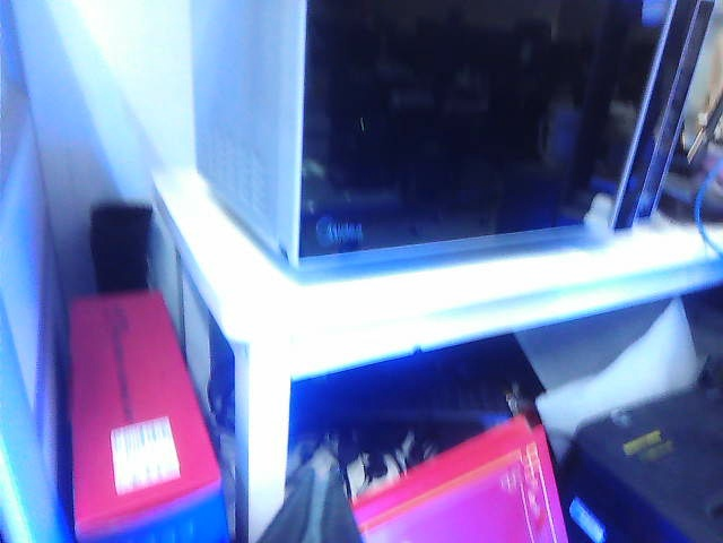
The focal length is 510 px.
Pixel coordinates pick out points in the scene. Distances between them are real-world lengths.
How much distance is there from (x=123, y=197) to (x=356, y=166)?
655 millimetres

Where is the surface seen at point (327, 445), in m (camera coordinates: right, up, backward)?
(-0.067, -0.261, -0.778)

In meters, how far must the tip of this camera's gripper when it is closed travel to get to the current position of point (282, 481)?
0.46

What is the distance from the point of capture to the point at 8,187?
43.5 cm

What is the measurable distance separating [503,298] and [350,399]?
36.6cm

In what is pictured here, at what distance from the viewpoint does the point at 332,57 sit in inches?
13.72

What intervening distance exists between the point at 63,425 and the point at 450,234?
16.23 inches

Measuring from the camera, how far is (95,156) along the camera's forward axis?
0.85 m

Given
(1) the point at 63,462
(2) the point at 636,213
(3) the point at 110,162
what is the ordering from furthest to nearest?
(3) the point at 110,162, (2) the point at 636,213, (1) the point at 63,462

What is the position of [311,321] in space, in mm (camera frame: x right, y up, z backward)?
(-51, -42, -437)

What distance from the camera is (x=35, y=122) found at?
79.4 centimetres

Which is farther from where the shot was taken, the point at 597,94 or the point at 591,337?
the point at 591,337

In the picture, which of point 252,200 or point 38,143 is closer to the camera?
point 252,200

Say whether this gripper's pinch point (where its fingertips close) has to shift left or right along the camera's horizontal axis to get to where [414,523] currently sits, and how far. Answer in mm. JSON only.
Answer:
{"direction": "right", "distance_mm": 49}

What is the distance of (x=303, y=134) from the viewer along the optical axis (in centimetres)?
36.2

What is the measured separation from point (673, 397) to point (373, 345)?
0.49 m

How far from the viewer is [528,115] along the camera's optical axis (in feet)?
1.56

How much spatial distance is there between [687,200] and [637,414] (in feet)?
0.97

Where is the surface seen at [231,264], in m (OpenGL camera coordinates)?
(-0.132, 0.008, -0.483)

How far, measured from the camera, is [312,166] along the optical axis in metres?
0.38

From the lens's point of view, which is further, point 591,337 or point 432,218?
point 591,337

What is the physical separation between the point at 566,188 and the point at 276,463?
0.41 metres

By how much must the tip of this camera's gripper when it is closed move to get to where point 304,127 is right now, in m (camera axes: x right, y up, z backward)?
(-0.038, 0.140, -0.265)

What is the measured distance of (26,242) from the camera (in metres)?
0.49

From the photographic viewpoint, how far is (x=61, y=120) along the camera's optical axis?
2.657 ft

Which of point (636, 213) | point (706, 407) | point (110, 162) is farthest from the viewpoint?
point (110, 162)

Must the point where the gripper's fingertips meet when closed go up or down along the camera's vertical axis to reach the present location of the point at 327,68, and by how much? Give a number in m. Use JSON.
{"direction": "up", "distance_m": 0.177}
